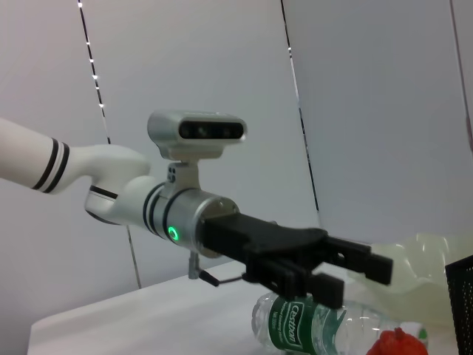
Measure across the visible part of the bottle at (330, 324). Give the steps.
Physical size ≈ 17.7 cm
Endpoints: (252, 322), (423, 328)
Apparent size = √((423 − 252)² + (328 − 322)²) = 171 px
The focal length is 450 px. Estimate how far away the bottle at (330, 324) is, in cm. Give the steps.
Depth = focal length × physical size ÷ apparent size = 450 × 17.7 ÷ 171 = 46.6 cm
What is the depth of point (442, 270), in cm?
60.5
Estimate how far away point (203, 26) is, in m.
0.90
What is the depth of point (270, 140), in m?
0.95
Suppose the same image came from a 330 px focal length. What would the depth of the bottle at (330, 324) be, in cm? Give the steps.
Depth = focal length × physical size ÷ apparent size = 330 × 17.7 ÷ 171 = 34.2 cm
